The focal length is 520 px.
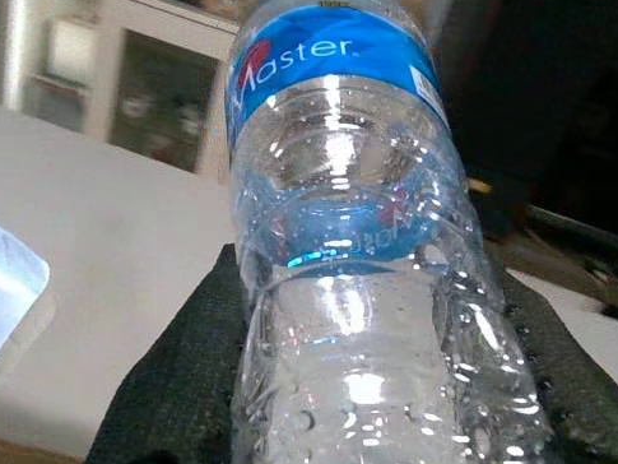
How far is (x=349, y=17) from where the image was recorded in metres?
0.099

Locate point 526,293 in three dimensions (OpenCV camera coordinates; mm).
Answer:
(33, 9, 77)

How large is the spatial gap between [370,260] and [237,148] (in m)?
0.040

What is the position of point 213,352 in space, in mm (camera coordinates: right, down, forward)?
(-12, 15, 65)

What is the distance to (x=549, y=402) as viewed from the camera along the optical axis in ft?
0.204

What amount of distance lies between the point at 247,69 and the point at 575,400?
0.263 feet

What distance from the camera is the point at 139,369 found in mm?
65

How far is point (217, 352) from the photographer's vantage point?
0.212 ft

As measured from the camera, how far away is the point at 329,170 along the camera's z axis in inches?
3.29

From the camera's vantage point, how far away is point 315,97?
89mm

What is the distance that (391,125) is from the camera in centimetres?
8.9

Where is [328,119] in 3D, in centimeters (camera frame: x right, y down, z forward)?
(0.3, -1.9, 8.8)

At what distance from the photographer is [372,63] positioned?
0.093 meters

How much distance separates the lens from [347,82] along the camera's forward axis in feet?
0.293
